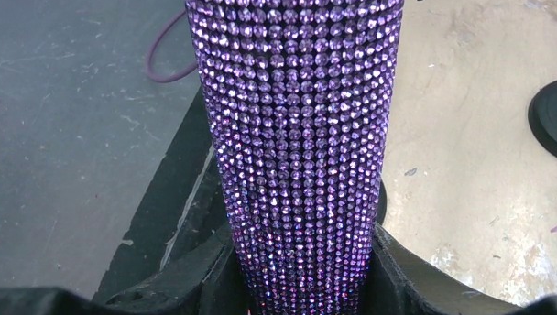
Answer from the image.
The point at <11, 43> is how far from the camera?
=> roughly 53.7 centimetres
In this photo, does the point at <335, 87> lie less than 3 centimetres from the point the shot was taken from?
=> no
How far from the camera would you say the point at <236, 125> is?
=> roughly 7.4 centimetres
